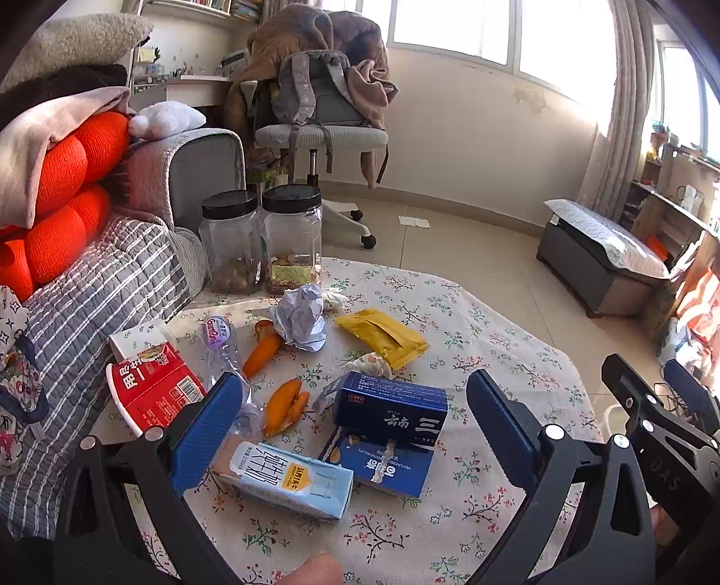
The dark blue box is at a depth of 239 millimetres.
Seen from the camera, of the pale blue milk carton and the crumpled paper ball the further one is the crumpled paper ball.
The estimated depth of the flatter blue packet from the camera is 224 millimetres.
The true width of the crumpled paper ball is 65 millimetres.
